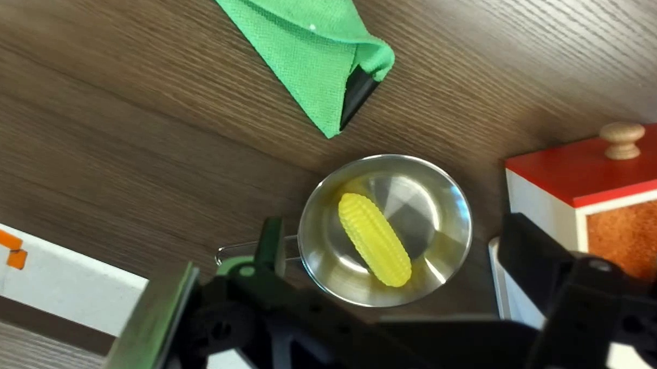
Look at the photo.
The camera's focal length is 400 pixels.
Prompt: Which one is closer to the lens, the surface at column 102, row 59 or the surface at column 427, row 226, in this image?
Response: The surface at column 102, row 59

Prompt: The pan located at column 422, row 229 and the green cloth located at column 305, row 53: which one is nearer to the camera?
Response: The green cloth

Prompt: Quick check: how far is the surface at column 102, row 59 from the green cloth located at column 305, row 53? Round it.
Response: 6 inches

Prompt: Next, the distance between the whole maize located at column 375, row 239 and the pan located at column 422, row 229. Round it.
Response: 2 inches

